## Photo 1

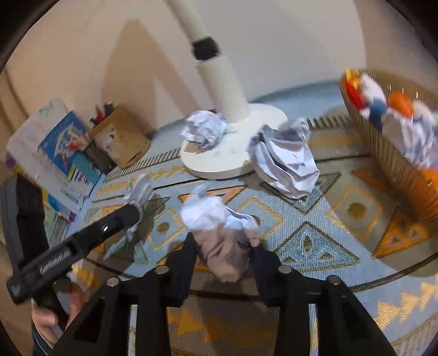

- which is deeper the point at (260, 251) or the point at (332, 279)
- the point at (260, 251)
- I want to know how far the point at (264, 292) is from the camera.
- about 0.067 metres
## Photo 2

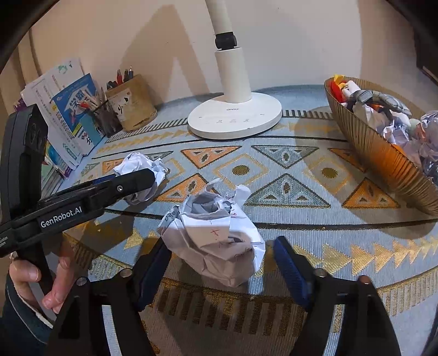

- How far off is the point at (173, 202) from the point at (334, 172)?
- about 0.181 metres
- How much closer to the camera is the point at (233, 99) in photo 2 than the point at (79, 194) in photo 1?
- 0.052 metres
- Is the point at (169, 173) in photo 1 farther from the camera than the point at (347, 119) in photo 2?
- yes
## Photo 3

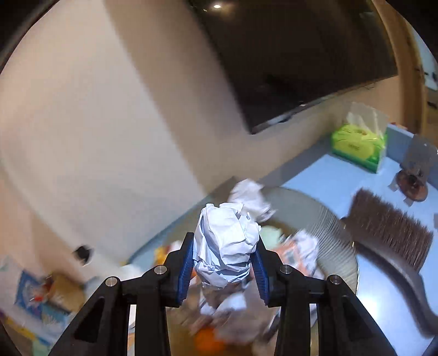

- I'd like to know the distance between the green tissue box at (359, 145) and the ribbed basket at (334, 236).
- about 0.220 metres
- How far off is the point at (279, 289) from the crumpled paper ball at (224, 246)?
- about 0.042 metres
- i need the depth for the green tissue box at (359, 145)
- about 0.267 metres
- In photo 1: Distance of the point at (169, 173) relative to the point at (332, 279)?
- about 0.227 metres
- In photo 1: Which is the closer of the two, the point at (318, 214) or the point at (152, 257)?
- the point at (318, 214)
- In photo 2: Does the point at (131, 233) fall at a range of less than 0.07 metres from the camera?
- no
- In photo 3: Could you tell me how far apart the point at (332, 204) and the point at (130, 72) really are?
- about 0.418 metres
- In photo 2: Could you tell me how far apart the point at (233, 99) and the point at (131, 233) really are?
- about 0.254 metres
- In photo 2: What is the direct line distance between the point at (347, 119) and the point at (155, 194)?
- about 0.227 metres
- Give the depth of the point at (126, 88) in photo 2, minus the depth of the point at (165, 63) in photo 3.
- 0.059 metres
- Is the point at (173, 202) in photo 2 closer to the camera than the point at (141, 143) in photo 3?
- yes
